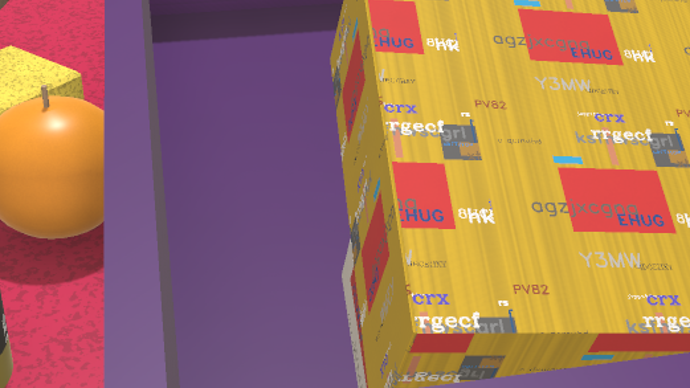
From the viewpoint of this photo, the box near 646,163 is 37 cm away.
From the viewpoint of this photo, the spot at 148,137 is 31 cm away.
The distance from the camera to the spot at 412,9 is 39 cm.
The vector from the spot at 0,92 to the box near 646,163 has a length of 39 cm.
Measured from the camera, the farther of the spot at 437,77 and the spot at 0,92 is the spot at 0,92.
A straight line from the spot at 412,9 to the spot at 437,77 would be 3 cm long.
The z-distance from the camera to the spot at 366,61 is 38 cm.
